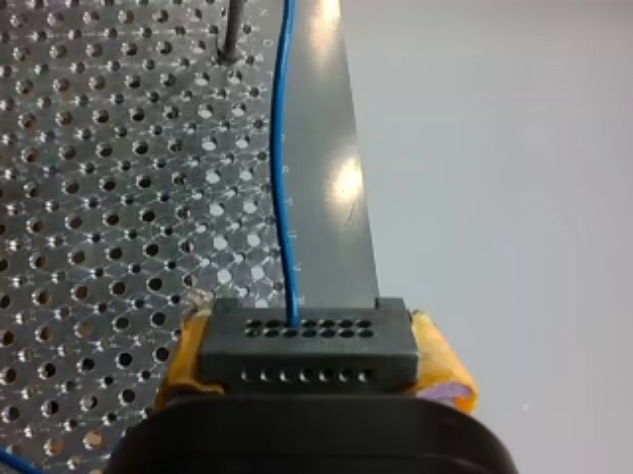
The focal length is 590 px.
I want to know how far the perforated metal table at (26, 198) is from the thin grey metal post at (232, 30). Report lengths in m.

0.151 metres

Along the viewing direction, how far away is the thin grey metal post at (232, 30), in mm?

351 millimetres

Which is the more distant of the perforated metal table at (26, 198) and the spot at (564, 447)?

the spot at (564, 447)

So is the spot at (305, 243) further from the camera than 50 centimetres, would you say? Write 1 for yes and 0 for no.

0

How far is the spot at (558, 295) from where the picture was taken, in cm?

41.4 centimetres

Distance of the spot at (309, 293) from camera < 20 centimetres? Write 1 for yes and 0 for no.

0

